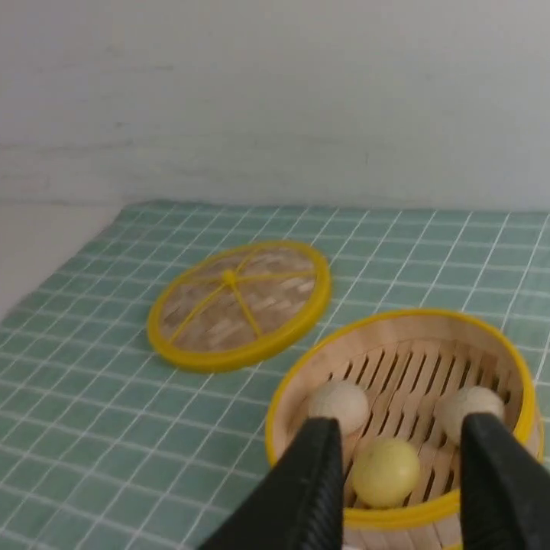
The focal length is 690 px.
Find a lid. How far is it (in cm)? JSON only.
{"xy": [243, 304], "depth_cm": 77.8}
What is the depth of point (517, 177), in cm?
81.3
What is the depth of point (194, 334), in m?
0.78
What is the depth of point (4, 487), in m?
0.70
